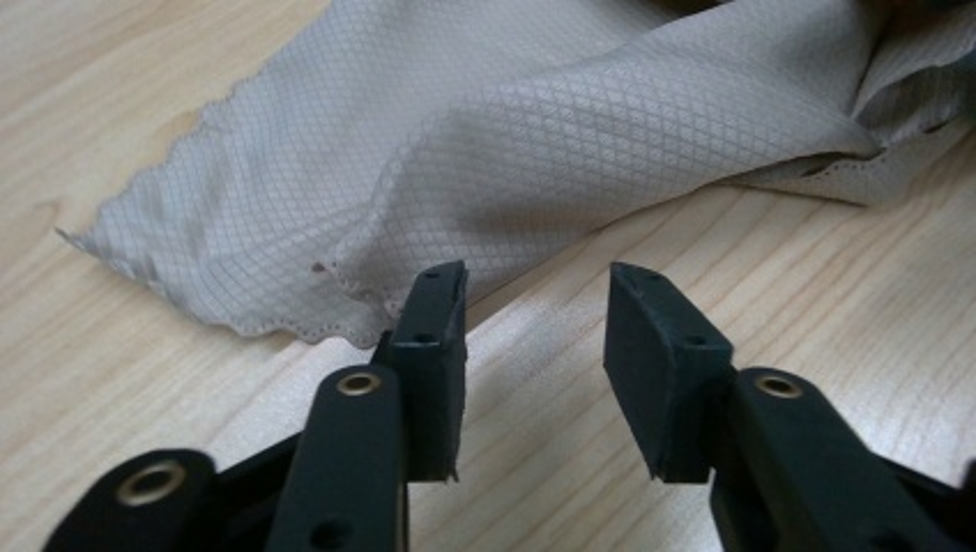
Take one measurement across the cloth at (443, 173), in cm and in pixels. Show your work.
Actual size ≈ 22.5 cm
Edge pixels: (139, 173), (917, 173)
Size in the image = 917 − 139 = 778 px
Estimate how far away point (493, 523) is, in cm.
10.7
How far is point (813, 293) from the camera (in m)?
0.121
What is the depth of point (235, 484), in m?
0.062
